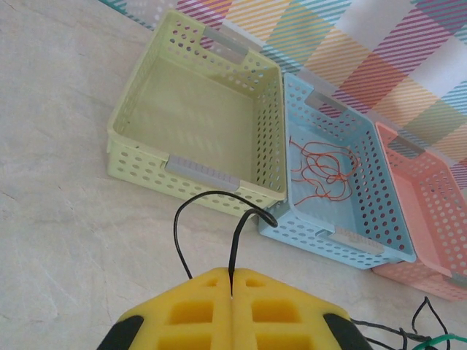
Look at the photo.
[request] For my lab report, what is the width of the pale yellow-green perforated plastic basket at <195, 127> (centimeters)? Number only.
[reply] 21.1
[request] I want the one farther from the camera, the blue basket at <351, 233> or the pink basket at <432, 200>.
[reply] pink basket
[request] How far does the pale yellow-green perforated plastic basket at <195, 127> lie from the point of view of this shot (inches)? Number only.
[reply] 17.2
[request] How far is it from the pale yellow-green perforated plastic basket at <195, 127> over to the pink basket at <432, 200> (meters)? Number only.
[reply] 0.520
